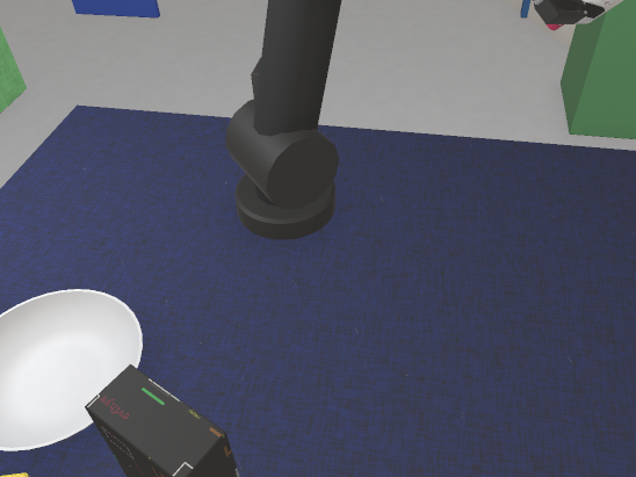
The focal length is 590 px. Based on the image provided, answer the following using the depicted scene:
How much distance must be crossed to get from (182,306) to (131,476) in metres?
0.241

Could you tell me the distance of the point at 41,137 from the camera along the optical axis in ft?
8.437

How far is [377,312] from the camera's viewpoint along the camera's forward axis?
644 mm

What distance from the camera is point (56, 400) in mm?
577

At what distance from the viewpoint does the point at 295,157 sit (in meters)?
0.655

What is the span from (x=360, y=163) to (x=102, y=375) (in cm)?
44.3

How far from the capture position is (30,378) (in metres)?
0.596

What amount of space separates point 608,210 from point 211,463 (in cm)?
60.2

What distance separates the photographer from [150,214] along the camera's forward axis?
77.6cm

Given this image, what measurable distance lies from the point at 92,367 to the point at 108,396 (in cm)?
23.6

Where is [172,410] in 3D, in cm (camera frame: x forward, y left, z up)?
(37.9, 9.4, -11.0)

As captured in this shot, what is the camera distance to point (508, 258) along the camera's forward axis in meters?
0.694

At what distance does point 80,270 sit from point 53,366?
5.40 inches

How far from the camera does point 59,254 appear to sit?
2.388 ft

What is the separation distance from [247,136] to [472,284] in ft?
1.015

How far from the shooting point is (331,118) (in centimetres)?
258.5

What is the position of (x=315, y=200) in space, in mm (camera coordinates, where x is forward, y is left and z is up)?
(715, 3, 47)

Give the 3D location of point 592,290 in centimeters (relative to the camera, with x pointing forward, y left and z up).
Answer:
(65.4, -30.5, -5.8)
